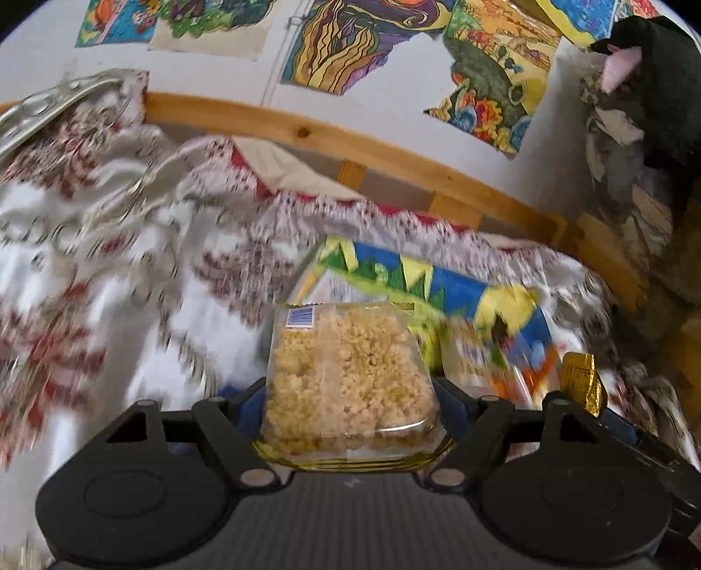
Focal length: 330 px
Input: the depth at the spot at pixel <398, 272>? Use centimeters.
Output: 49.2 centimeters, roughly.
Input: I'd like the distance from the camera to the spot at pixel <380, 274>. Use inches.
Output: 19.1 inches.
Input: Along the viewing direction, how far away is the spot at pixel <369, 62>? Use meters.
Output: 0.502 meters or so.
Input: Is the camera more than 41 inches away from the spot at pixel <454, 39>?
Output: no
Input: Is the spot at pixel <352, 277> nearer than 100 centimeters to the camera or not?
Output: yes
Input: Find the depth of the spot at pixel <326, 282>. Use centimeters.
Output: I'd say 41.8 centimeters.
